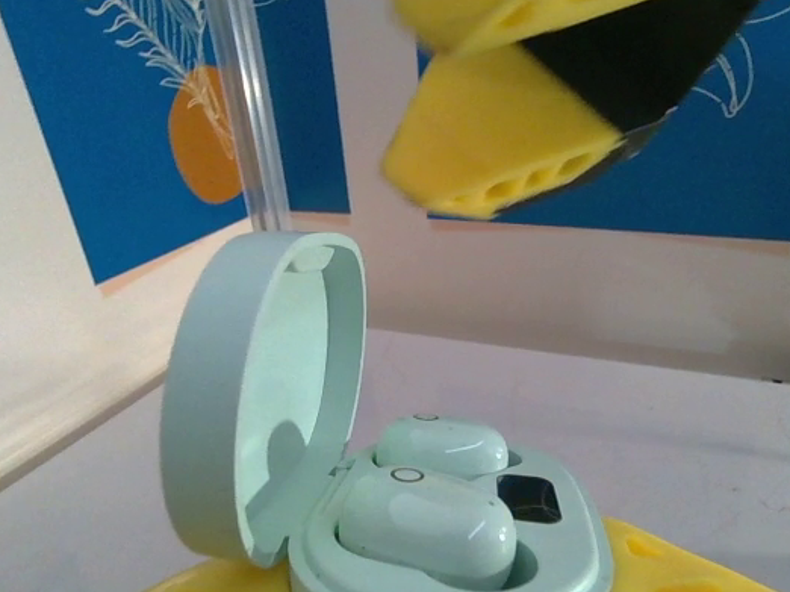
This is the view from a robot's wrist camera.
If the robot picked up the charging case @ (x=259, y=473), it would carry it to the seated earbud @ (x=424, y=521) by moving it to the right in the frame.
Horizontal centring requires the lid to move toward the right.
